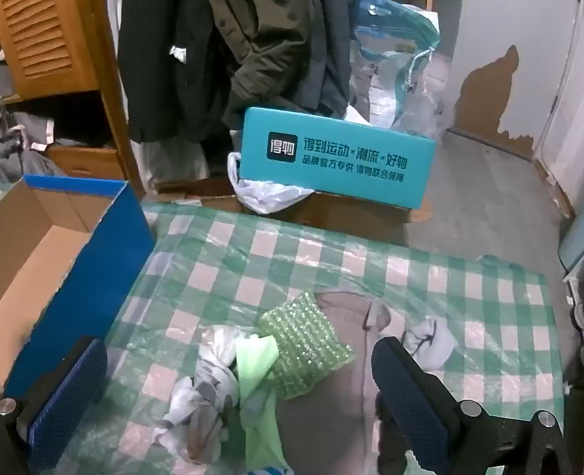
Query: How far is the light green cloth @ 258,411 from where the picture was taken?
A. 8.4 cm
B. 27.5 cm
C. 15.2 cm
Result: B.
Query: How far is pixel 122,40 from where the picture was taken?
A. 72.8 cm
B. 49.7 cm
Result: B.
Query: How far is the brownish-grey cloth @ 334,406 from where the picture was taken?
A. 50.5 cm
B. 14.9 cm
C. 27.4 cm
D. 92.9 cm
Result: C.
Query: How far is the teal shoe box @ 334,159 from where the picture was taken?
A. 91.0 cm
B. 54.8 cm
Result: B.
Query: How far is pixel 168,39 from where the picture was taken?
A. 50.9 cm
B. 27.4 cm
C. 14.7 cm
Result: A.
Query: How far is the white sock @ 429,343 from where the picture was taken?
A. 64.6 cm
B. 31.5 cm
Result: B.
